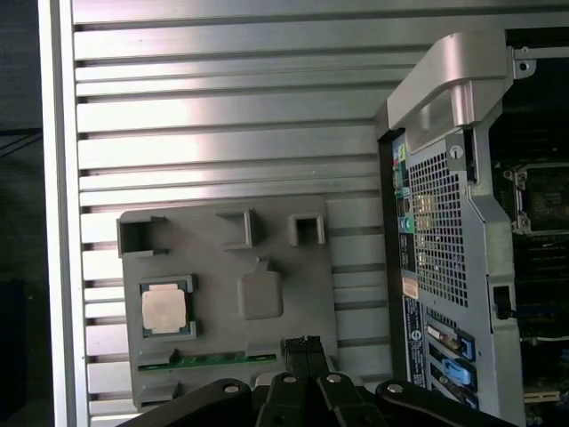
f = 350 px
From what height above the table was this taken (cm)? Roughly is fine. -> Around 38 centimetres
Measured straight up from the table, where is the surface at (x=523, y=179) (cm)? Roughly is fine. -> Around 2 centimetres
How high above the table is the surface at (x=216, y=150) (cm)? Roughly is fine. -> Around 0 centimetres
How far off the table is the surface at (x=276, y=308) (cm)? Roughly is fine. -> Around 14 centimetres
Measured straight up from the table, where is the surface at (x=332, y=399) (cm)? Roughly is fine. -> Around 28 centimetres
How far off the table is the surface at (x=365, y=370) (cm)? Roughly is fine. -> Around 0 centimetres
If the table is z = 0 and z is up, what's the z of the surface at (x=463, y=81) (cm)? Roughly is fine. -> Around 17 centimetres
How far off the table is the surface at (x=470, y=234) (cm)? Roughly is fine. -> Around 15 centimetres
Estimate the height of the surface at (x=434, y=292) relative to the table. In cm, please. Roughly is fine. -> Around 9 centimetres
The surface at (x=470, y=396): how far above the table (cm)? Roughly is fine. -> Around 14 centimetres
